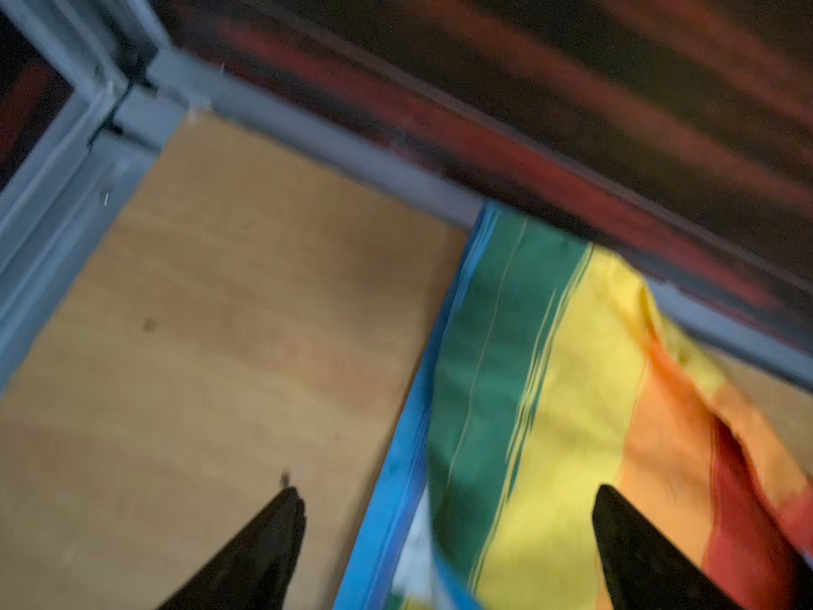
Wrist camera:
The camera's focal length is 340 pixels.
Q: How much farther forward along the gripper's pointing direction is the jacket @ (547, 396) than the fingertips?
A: 2.9 inches
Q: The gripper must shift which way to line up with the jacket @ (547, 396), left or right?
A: Right
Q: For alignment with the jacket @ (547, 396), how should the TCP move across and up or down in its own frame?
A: Right: 2.3 inches / down: 1.1 inches
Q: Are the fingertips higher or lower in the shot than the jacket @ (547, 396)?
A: Lower
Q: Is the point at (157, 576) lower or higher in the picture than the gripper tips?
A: Lower
